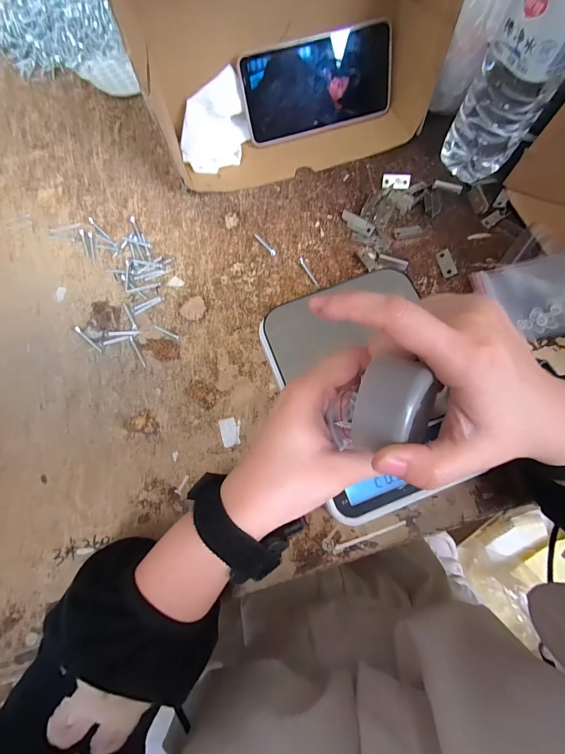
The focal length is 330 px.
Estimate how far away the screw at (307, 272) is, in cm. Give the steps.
Edges: (299, 257), (317, 288)
Physical size across the line of sight: about 3.6 cm
Size in the image = sqrt((317 - 299)^2 + (288 - 257)^2) = 36 px
Depth = focal length * physical size / size in the image = 330 * 3.6 / 36 = 33.0 cm
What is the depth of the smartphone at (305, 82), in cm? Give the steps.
Edges: (245, 103), (391, 64)
Physical size across the line of sight: about 16.4 cm
Size in the image = sqrt((391 - 245)^2 + (103 - 64)^2) = 151 px
Depth = focal length * physical size / size in the image = 330 * 16.4 / 151 = 35.8 cm
